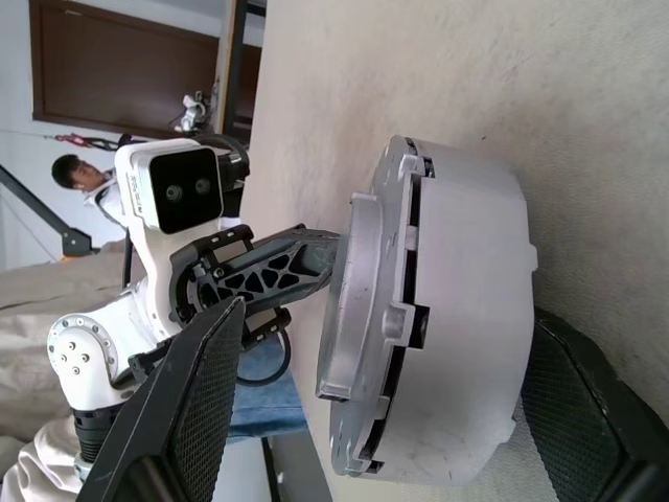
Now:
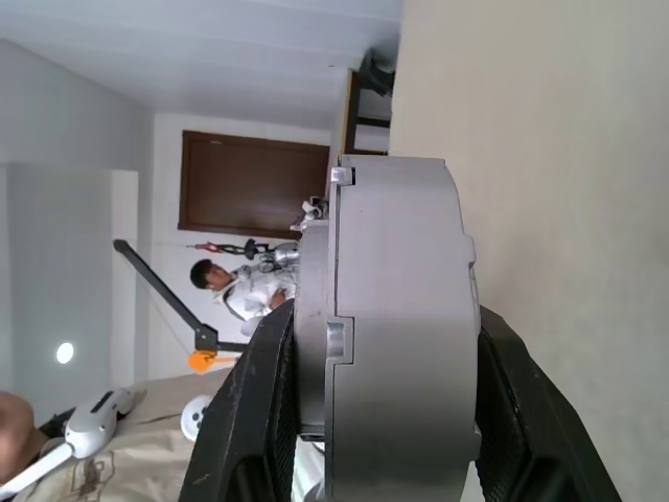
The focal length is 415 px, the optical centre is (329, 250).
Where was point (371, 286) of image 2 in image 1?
moved
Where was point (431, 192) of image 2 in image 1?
moved
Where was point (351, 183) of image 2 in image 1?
on the gripper
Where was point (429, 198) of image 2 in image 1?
moved
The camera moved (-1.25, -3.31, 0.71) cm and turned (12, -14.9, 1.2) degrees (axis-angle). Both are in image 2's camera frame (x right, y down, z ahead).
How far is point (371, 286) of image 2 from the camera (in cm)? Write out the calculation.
In image 1: it moved, so can't triangulate
Depth by eye ≈ 7.1 cm
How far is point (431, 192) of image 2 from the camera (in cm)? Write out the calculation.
In image 1: it moved, so can't triangulate
Depth by eye ≈ 8.3 cm
